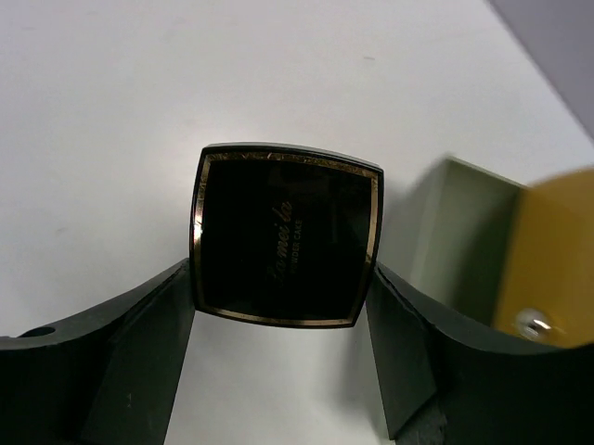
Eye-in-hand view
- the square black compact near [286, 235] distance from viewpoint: 0.13 m
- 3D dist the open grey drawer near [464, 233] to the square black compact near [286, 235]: 0.21 m
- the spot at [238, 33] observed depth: 0.34 m
